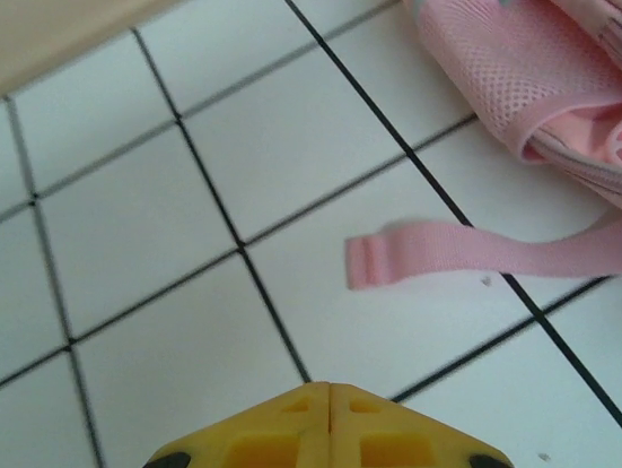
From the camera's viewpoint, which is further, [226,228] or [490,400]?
[226,228]

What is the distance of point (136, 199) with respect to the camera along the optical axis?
0.837 ft

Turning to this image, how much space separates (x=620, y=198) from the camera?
0.539 feet

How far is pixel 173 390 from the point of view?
20.5cm

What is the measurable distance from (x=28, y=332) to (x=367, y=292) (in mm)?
178

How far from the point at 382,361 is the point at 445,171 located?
9.8 centimetres

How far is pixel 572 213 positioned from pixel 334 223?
0.110m

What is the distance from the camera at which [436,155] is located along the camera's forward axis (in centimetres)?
22.7

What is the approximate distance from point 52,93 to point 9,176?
2.62 inches

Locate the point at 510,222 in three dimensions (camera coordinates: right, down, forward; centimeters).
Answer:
(9.2, -0.5, 20.4)

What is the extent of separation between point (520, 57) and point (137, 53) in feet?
0.799

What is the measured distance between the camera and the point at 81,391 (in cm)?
21.3

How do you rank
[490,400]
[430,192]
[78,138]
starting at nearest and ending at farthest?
[490,400], [430,192], [78,138]

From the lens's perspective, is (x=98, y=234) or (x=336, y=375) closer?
(x=336, y=375)

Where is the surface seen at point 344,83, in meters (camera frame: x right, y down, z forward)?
(0.020, -0.087, 0.259)

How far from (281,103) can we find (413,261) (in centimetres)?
12.3

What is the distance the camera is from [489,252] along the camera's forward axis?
0.200m

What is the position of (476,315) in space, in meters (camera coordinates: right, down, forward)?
(0.072, 0.035, 0.190)

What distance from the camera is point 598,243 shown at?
191 millimetres

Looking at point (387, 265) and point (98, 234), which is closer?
point (387, 265)

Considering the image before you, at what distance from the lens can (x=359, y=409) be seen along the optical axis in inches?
3.13

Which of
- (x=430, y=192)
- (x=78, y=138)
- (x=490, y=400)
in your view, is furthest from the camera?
(x=78, y=138)

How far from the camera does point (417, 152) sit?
230 mm
